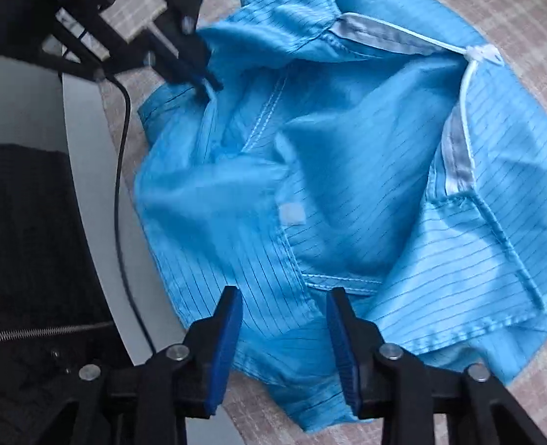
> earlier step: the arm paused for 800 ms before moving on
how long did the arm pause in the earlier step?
800 ms
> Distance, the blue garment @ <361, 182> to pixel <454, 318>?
8.0 cm
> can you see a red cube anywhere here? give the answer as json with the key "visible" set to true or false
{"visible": false}
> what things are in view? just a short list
crumpled blue garment, black gripper jaws, black robot part, black cable
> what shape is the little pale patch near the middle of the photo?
roughly square
